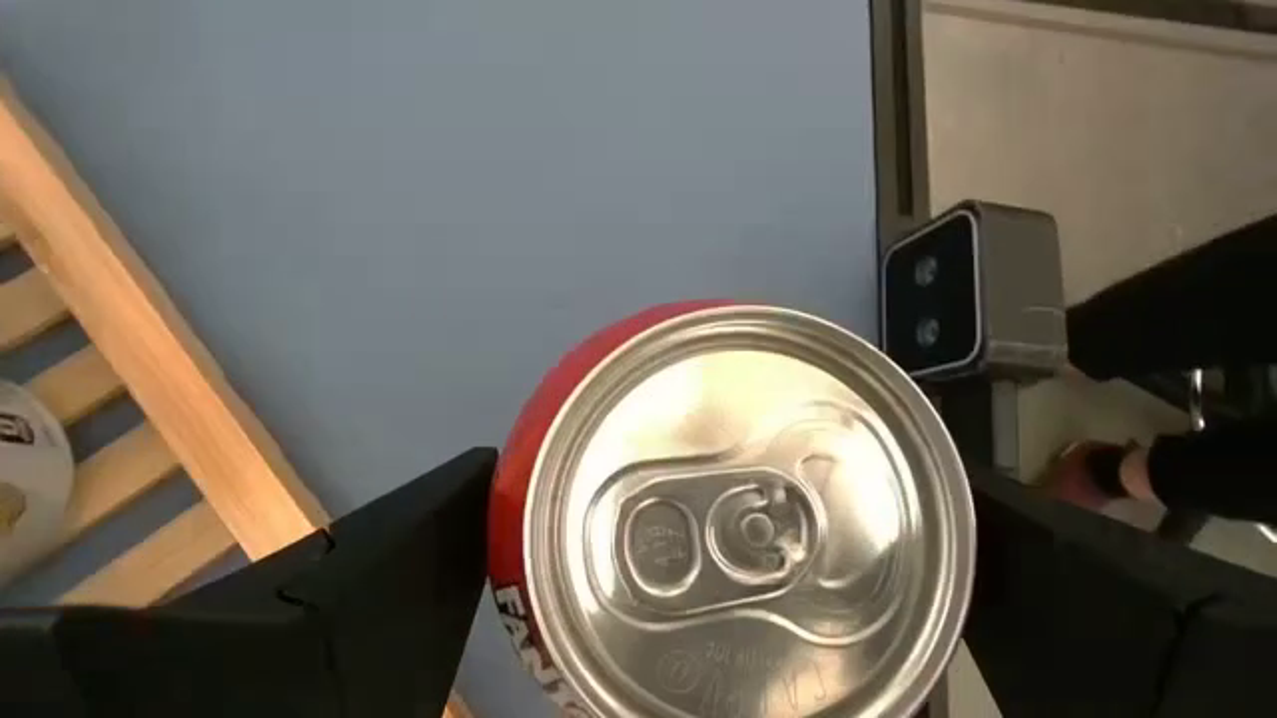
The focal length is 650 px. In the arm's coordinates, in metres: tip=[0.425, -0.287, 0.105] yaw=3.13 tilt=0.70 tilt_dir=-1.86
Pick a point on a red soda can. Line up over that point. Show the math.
Red soda can: at (739, 529)
Where the gripper would land: (703, 478)
Offset right in the image: about -0.004 m
Offset up in the image: about -0.010 m
Image right, in the arm's axes = (cos(yaw), sin(yaw)) = (cos(3.13), sin(3.13)) = (-1.000, 0.012)
Image up, in the arm's axes = (-sin(yaw), cos(yaw)) = (-0.012, -1.000)
Move = offset right * image right + offset up * image up = -0.004 * (-1.000, 0.012) + (-0.010) * (-0.012, -1.000) = (0.004, 0.010) m
Target = tip + move = (0.425, -0.287) + (0.004, 0.010) = (0.429, -0.277) m
Length of the move = sqrt(0.004^2 + 0.010^2) = 0.011 m
Already lined up (within 0.02 m)? 0.011 < 0.02, so yes
